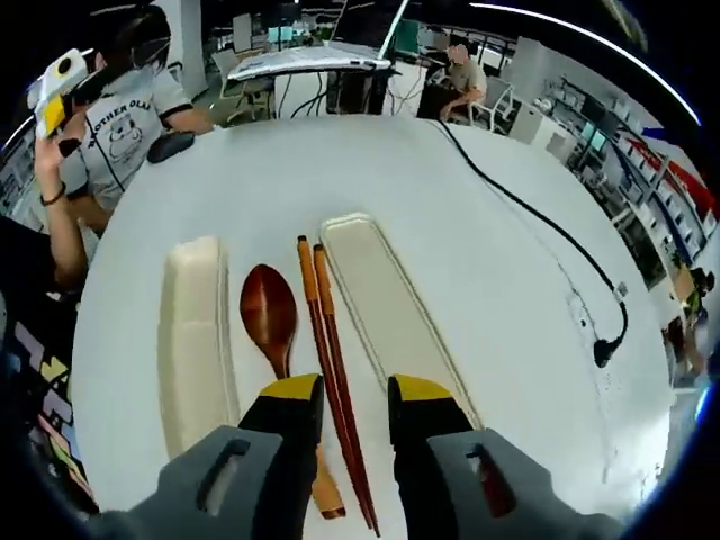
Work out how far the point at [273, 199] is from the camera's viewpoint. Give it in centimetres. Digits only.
23.0
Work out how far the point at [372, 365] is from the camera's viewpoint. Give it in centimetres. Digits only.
15.1
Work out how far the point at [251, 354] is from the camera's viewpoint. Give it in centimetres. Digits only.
14.3
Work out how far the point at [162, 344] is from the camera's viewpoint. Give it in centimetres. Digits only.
13.1
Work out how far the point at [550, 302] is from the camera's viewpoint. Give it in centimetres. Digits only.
19.9
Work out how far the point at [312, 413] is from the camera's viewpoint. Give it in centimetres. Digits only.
7.4
